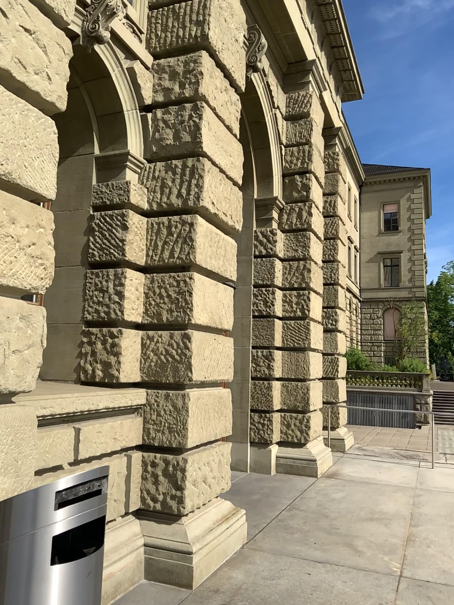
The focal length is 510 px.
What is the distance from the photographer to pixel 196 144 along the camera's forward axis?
4.47 m

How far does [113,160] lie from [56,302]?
1348 mm

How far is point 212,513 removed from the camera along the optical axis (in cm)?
432

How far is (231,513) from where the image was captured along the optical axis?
4.48 m

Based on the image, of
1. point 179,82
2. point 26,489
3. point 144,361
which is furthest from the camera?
point 179,82

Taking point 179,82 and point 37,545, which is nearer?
point 37,545

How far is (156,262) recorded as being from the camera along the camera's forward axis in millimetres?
4359

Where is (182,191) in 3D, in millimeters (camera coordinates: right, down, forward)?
(-387, -921, 4453)

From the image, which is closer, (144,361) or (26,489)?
(26,489)

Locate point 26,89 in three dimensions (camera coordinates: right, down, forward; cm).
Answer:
(-99, -103, 251)

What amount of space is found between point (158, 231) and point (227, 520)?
258 centimetres

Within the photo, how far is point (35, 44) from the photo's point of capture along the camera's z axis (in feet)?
8.52

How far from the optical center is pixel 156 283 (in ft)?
14.2

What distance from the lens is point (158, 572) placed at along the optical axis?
390cm

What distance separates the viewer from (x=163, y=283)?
14.3 feet

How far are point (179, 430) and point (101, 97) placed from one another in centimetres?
298

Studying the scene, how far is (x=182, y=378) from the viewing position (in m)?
4.26

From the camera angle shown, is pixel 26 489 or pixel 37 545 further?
pixel 26 489

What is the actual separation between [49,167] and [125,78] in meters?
2.11

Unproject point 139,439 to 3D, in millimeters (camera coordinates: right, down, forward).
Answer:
(-713, 1184, 4168)

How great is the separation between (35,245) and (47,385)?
118 centimetres

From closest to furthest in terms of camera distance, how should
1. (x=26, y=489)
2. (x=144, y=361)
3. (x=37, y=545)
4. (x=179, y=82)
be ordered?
(x=37, y=545), (x=26, y=489), (x=144, y=361), (x=179, y=82)

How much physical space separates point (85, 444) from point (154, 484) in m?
0.83
